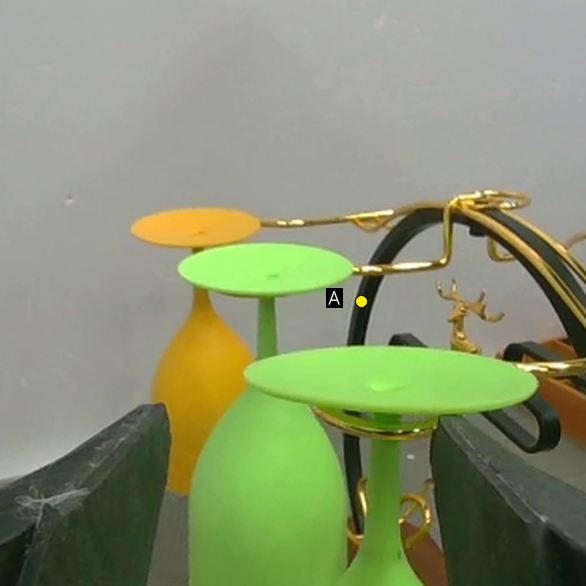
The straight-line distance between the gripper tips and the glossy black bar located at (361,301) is twelve inches.
